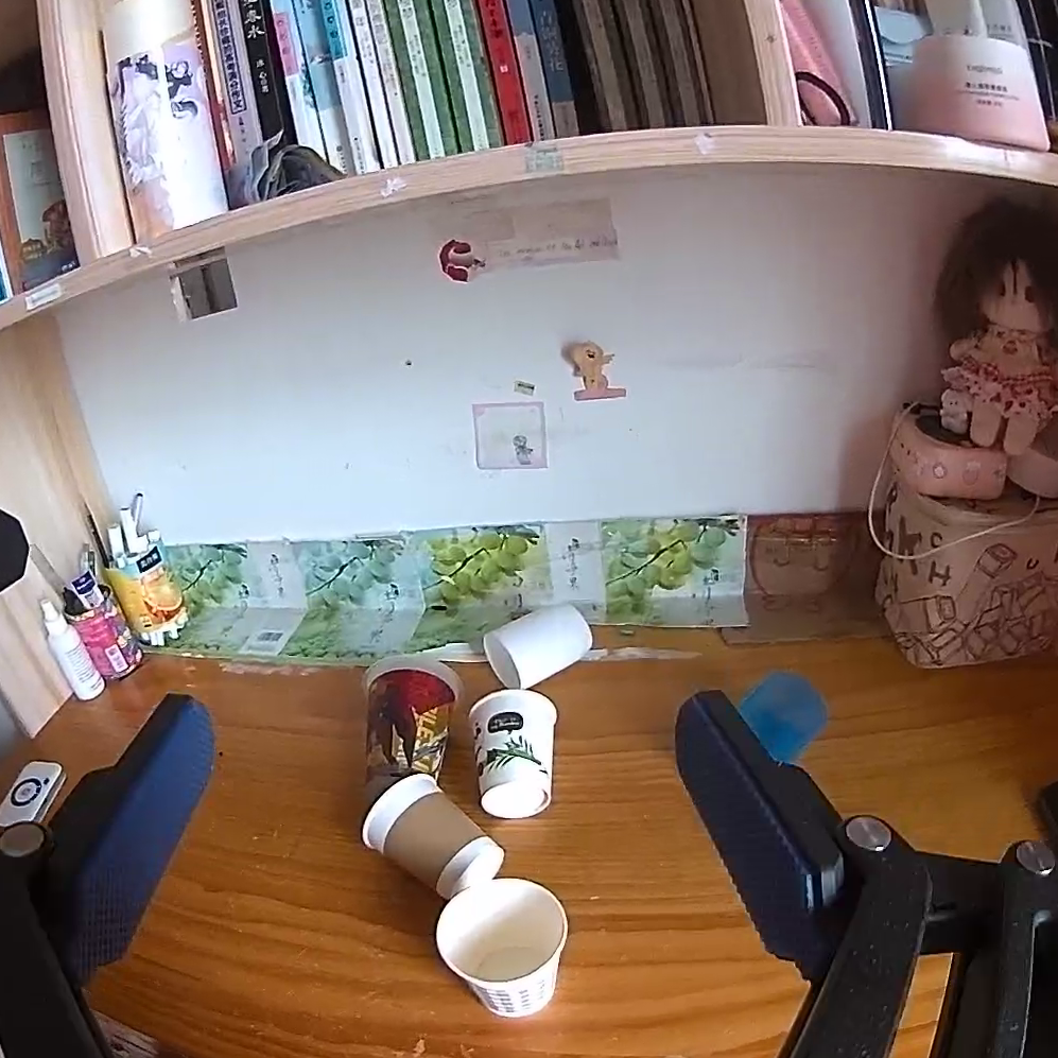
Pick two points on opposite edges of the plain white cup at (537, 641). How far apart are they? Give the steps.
Actual size: about 6.3 cm
Edge pixels: (523, 615), (555, 674)
Apparent size = sqrt((555 - 523)^2 + (674 - 615)^2) = 67 px
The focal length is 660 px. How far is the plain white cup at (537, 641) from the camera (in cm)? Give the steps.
Depth = focal length * actual size / apparent size = 660 * 6.3 / 67 = 62.1 cm
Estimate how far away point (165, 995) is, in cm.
35.2
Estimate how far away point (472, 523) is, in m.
0.707
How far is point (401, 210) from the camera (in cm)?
56.9
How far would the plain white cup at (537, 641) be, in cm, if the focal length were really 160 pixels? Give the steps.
Depth = focal length * actual size / apparent size = 160 * 6.3 / 67 = 15.0 cm
